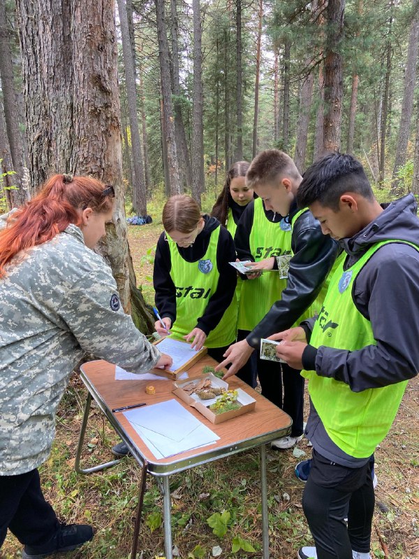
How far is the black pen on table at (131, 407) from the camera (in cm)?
174.2
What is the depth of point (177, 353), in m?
2.348
